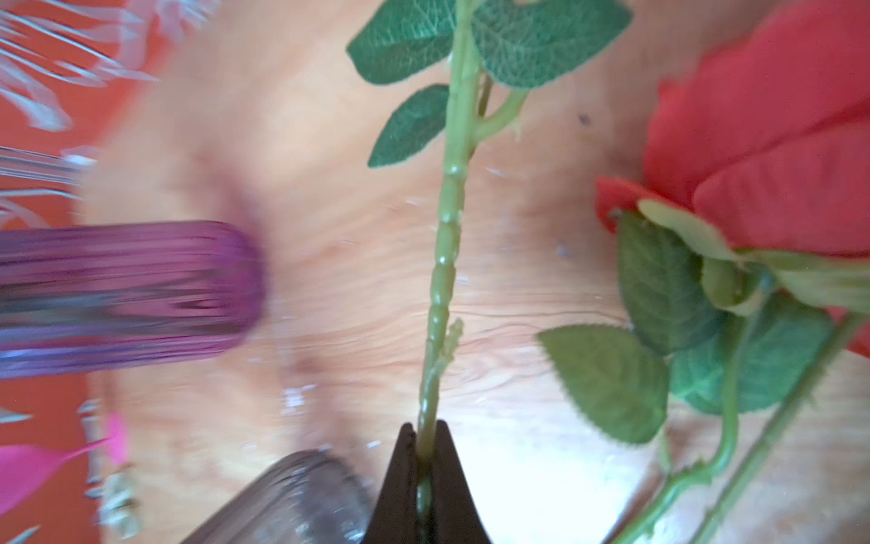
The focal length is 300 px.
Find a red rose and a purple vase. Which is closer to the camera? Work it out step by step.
Red rose: at (756, 153), depth ≈ 7.4 cm
Purple vase: at (116, 295), depth ≈ 18.1 cm
Comparison: 7.4 < 18.1
Answer: red rose
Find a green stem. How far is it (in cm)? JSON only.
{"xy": [699, 474], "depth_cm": 11.4}
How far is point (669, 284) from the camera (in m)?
0.102
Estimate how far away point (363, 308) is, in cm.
20.4
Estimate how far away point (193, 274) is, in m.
0.213
